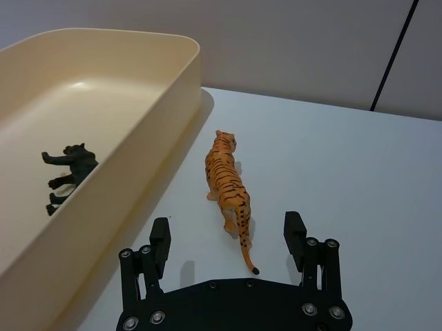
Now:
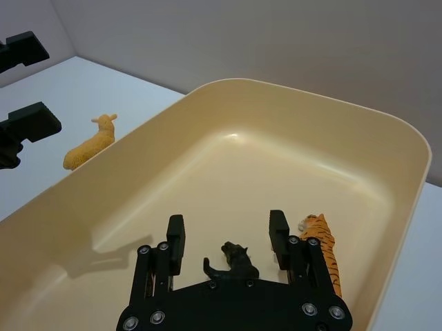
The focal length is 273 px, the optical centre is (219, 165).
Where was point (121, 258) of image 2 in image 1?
out of view
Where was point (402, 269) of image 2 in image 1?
[205, 140]
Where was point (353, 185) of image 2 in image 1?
hidden
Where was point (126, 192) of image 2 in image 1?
out of view
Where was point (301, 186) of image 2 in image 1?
[136, 107]
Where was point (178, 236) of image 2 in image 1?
on the gripper
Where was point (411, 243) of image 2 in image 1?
[213, 124]
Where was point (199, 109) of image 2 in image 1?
[36, 59]
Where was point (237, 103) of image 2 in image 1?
[75, 53]
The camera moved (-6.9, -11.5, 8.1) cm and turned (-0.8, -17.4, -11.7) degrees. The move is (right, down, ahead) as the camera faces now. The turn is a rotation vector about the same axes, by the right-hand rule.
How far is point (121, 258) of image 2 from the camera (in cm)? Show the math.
In image 1: out of view, so can't triangulate
Depth ≈ 26.3 cm
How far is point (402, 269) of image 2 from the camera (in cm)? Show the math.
In image 1: (205, 140)
Lens distortion: small
Corrected for the turn = (205, 140) rotated by (0.8, 17.4, 11.7) degrees = (295, 142)
Parallax in y = 142 - 269 = -127 px
Pixels from centre = 142 - 165 = -23 px
Depth = (focal length · move down - pixels from centre · move ahead) / parallax = (273 · (-11.5) - (-23) · 8.1) / (-127) = (-3139.5 - (-186.3)) / (-127) = -2953.2 / (-127) = 23.3 cm
